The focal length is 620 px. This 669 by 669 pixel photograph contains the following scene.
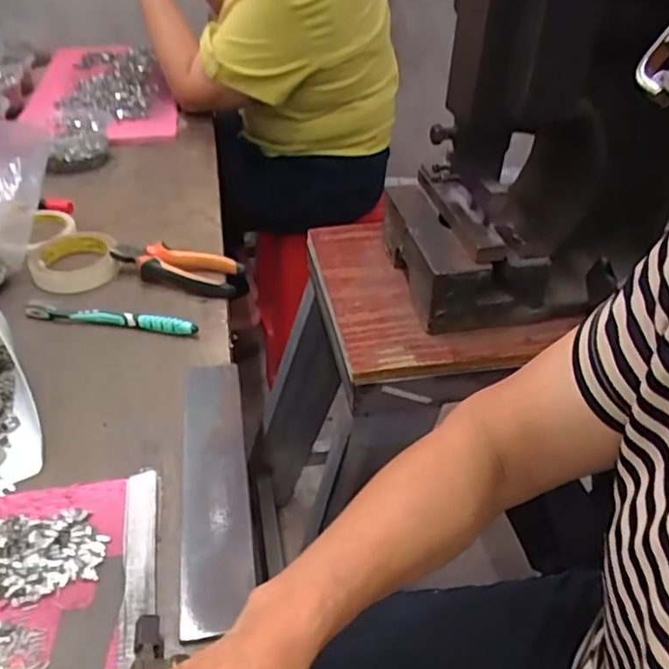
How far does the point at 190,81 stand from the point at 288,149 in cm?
22.3

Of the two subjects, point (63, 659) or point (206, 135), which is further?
point (206, 135)

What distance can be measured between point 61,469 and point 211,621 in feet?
0.60

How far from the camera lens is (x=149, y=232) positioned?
2.599ft

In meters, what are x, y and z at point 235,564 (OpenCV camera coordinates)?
(-0.067, 0.156, 0.420)

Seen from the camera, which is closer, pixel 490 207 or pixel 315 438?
pixel 490 207

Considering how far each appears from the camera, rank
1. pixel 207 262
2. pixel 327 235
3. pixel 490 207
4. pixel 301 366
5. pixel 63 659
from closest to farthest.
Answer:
pixel 63 659, pixel 490 207, pixel 207 262, pixel 327 235, pixel 301 366

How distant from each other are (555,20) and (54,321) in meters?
0.55

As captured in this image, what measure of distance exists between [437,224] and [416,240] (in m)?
0.04

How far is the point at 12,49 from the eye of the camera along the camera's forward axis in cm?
140.8

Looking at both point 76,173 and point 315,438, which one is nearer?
point 76,173

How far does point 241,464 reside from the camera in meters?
0.48

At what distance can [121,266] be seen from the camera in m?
0.69

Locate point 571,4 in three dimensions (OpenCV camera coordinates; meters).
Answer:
(0.197, -0.275, 0.515)

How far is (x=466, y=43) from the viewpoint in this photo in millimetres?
651

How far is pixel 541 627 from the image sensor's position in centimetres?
54.4

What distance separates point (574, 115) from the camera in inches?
22.82

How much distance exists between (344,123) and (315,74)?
0.381 feet

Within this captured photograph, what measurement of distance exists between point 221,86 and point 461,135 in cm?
61.4

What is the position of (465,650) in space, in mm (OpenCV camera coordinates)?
(113, 273, 541)

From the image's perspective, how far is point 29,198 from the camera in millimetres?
784

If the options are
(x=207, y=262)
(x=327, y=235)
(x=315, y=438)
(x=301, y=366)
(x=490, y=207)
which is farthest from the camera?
(x=315, y=438)

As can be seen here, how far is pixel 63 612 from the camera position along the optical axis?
383 millimetres
